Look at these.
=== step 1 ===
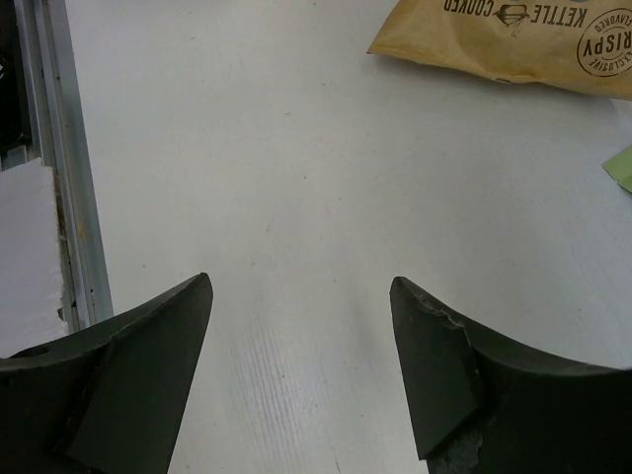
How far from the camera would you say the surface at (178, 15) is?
~16.2 inches.

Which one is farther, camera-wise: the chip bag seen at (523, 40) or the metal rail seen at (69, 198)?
The metal rail.

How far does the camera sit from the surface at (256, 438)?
~11.8 inches.

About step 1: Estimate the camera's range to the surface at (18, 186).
~15.3 inches.

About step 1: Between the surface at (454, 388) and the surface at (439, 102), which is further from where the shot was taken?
The surface at (439, 102).

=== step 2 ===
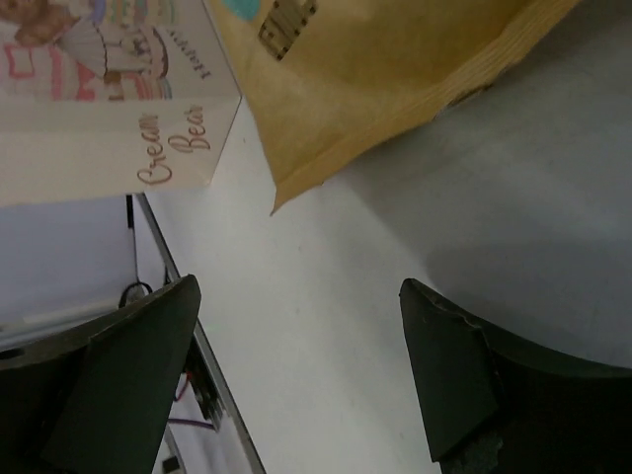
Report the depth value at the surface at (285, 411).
~11.8 inches.

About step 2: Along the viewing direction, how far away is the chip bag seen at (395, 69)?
~4.3 inches.

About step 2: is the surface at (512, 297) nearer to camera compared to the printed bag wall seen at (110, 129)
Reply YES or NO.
YES.

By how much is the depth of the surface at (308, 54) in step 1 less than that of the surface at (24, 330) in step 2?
15.1 inches.

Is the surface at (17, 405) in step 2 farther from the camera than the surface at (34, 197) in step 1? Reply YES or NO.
NO.

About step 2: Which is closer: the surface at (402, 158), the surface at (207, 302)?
The surface at (402, 158).

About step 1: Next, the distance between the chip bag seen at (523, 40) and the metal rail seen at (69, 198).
~17.2 inches.

